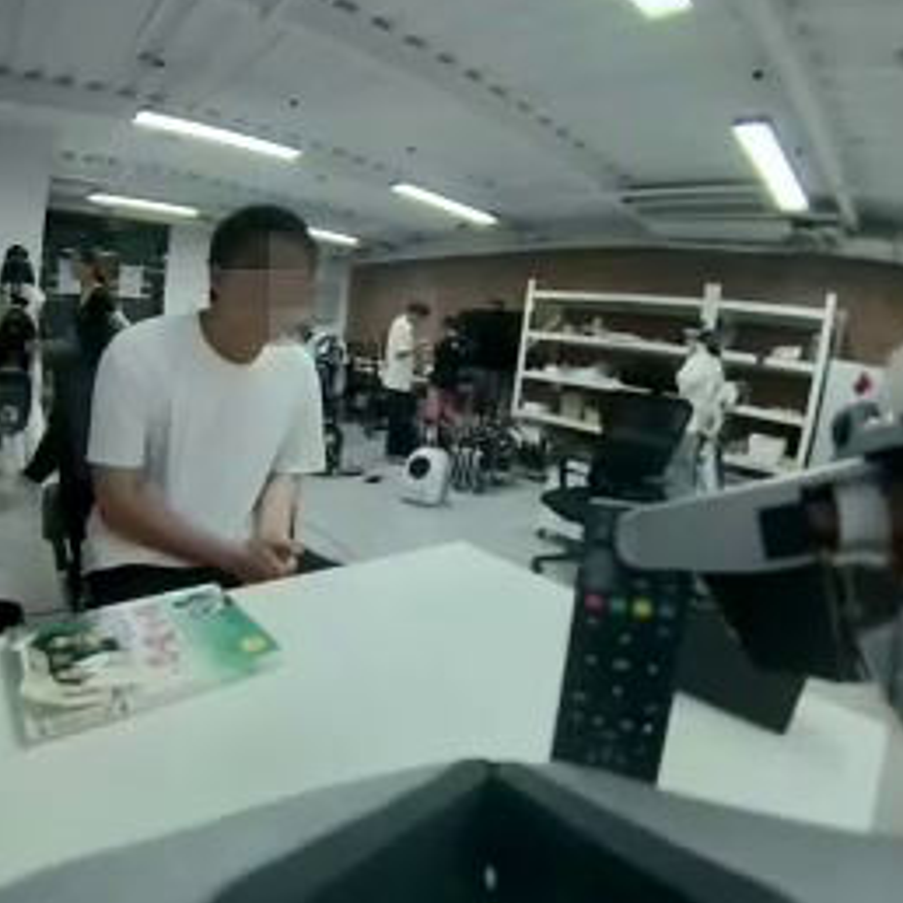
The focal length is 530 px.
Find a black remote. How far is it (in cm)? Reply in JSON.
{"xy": [621, 677], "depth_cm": 21.2}
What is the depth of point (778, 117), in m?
2.559
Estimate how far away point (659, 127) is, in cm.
308.9
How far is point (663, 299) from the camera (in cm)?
431.3
